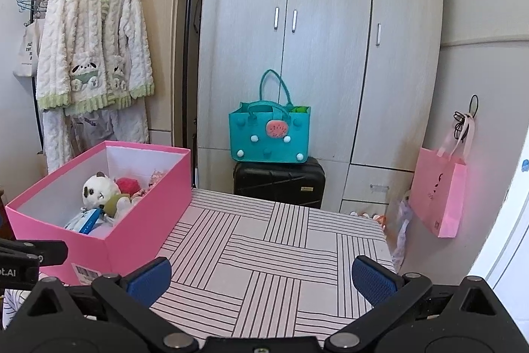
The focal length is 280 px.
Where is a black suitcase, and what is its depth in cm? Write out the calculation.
Position in the image: (284, 183)
Edge pixels: (234, 169), (325, 184)
Apparent size = √((325 - 234)² + (184 - 169)²) = 92 px
Actual size ≈ 35.1 cm
Depth = focal length × actual size / apparent size = 280 × 35.1 / 92 = 106.8 cm
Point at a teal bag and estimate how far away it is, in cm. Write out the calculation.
Position in the image: (265, 130)
Edge pixels: (229, 113), (309, 118)
Apparent size = √((309 - 229)² + (118 - 113)²) = 80 px
Actual size ≈ 29.1 cm
Depth = focal length × actual size / apparent size = 280 × 29.1 / 80 = 101.8 cm
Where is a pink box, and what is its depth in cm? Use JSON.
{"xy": [51, 214], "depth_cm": 38.2}
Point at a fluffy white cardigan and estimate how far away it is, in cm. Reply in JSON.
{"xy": [93, 60], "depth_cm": 83.8}
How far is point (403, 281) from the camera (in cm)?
8.8
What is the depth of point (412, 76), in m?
1.014
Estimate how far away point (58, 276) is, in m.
0.312
